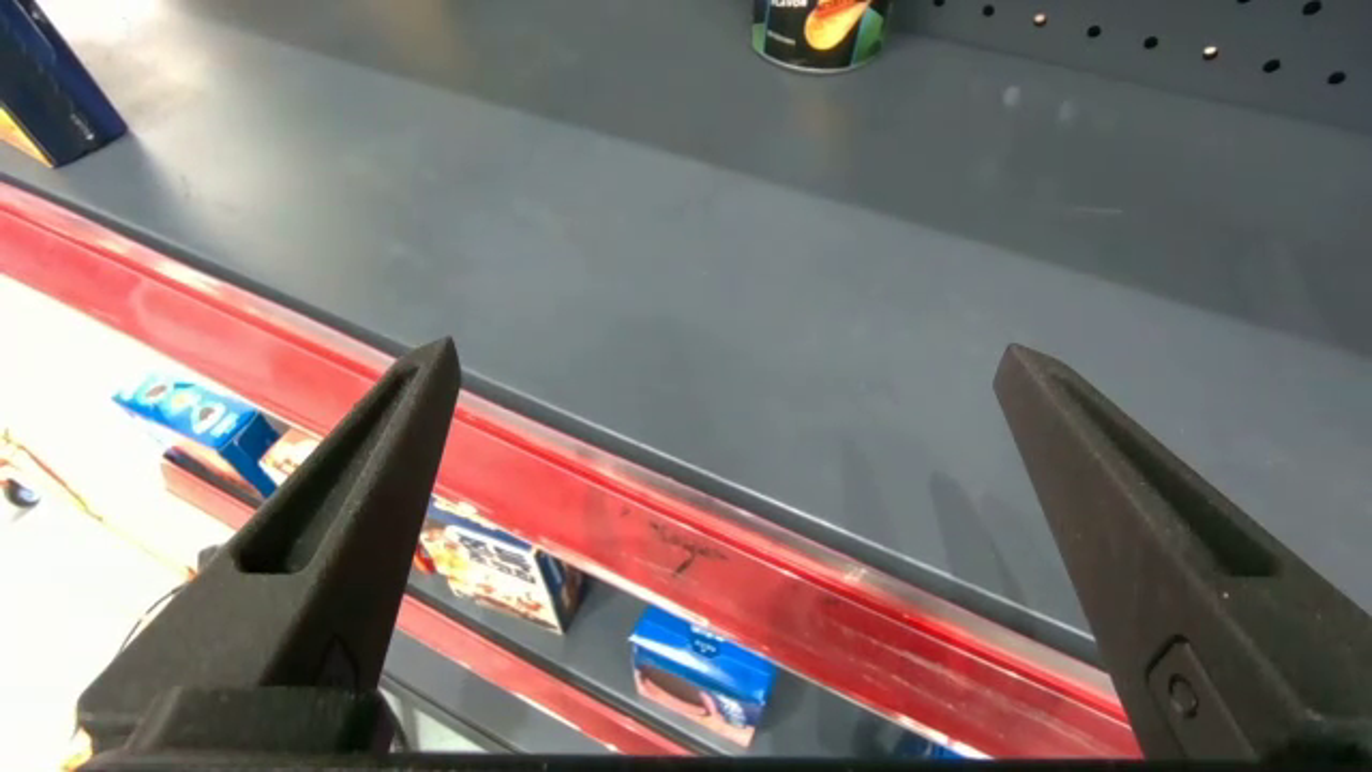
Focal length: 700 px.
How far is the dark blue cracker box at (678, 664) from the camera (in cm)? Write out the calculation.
True size ~ 8.1 cm
Opposite edges: (631, 641), (763, 707)
Size in the image = sqrt((763 - 631)**2 + (707 - 641)**2) = 148 px
Distance from the camera = focal length * true size / size in the image = 700 * 8.1 / 148 = 38.3 cm
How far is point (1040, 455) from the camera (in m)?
0.11
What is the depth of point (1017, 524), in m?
0.18
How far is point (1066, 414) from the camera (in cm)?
10.2
